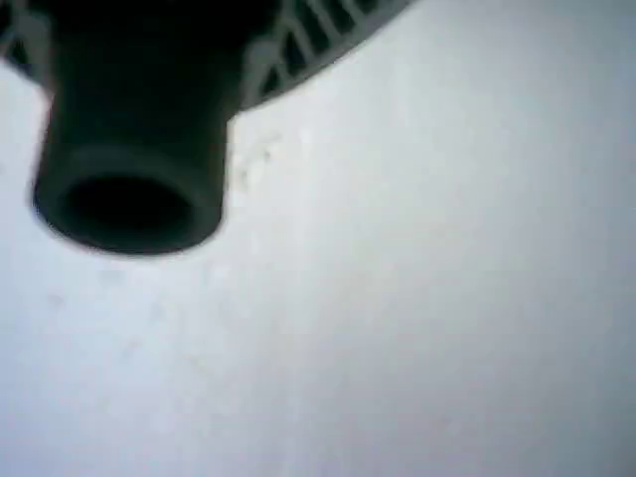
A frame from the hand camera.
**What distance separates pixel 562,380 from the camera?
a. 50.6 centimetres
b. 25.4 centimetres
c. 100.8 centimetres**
b. 25.4 centimetres

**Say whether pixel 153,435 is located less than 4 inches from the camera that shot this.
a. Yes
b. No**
b. No

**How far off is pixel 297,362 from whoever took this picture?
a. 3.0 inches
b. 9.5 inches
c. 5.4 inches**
b. 9.5 inches

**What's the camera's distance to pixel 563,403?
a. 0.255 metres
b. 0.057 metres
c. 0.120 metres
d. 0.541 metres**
a. 0.255 metres

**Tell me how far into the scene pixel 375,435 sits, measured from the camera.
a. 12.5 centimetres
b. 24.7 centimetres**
b. 24.7 centimetres

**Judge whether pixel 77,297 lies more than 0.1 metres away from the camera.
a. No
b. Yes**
b. Yes

